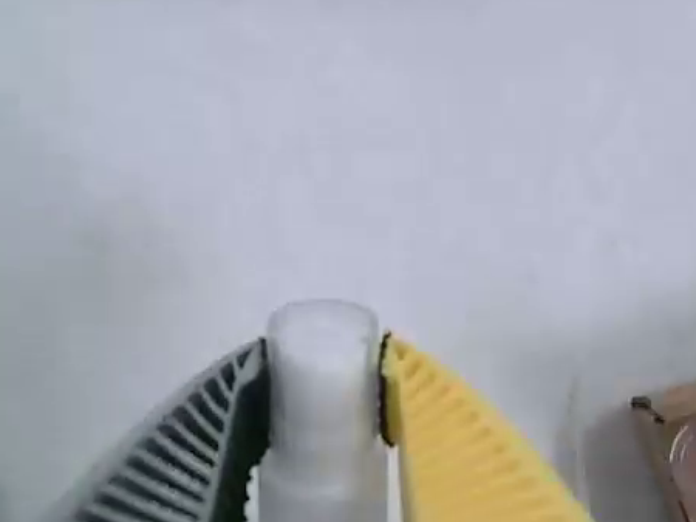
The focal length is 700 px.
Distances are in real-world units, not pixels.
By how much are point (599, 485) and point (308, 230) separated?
15.2cm

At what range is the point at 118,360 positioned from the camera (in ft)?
1.006

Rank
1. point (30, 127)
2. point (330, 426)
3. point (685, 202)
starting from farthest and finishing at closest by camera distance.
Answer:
point (30, 127), point (685, 202), point (330, 426)

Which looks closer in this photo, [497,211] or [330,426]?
[330,426]

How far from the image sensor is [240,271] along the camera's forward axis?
0.986 ft

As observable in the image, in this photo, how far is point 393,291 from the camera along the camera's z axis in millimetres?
288

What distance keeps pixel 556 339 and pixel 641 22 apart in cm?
13.0

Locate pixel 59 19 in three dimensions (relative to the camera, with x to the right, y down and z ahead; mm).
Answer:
(-135, -113, 326)

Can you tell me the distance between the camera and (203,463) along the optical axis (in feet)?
0.325

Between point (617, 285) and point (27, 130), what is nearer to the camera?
point (617, 285)

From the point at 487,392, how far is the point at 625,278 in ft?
0.228

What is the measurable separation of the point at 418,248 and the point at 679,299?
10.1 cm

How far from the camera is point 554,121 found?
28.2 cm

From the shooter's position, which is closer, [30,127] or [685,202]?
[685,202]

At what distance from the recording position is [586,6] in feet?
0.926

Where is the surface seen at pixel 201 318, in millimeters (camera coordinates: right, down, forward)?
(-63, 25, 302)

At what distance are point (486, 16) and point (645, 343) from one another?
0.145 m

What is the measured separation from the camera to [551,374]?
10.78 inches

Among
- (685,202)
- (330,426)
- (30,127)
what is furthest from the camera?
(30,127)

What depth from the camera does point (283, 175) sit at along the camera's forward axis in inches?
11.83

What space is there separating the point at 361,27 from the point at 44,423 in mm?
222

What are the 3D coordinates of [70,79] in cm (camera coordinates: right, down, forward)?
(-12.9, -8.4, 32.2)

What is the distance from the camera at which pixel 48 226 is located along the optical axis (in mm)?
318
